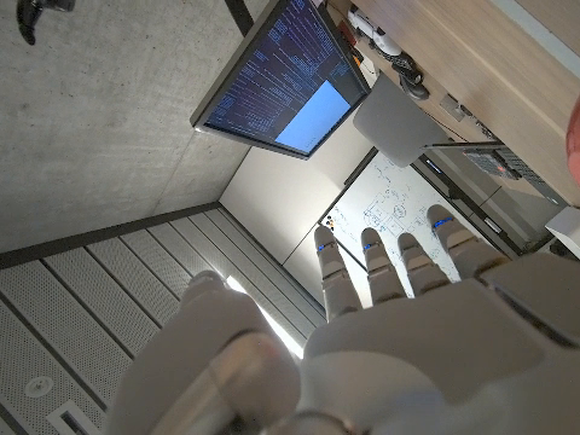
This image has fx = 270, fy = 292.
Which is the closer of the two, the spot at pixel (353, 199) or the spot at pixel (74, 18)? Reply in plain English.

For the spot at pixel (353, 199) versus the spot at pixel (74, 18), closer to the camera is the spot at pixel (74, 18).

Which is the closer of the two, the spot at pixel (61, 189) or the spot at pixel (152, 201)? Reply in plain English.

For the spot at pixel (61, 189) versus the spot at pixel (152, 201), closer to the camera is the spot at pixel (61, 189).

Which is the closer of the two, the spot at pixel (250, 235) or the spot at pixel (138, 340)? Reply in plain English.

For the spot at pixel (250, 235) versus the spot at pixel (138, 340), closer to the camera is the spot at pixel (138, 340).

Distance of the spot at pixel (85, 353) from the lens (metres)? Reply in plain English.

The camera is separated from the spot at pixel (85, 353) by 1.27 meters.

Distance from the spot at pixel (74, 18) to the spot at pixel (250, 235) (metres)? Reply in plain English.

Going straight from the spot at pixel (250, 235) to the spot at pixel (74, 18) covers 1.92 meters.

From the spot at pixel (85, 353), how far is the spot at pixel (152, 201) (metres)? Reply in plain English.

Straight-line distance, the spot at pixel (85, 353) to the spot at pixel (152, 201): 0.99 meters.

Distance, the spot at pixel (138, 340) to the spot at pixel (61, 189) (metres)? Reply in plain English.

As the crow flies, the spot at pixel (138, 340) to the spot at pixel (61, 189) is 0.75 meters.

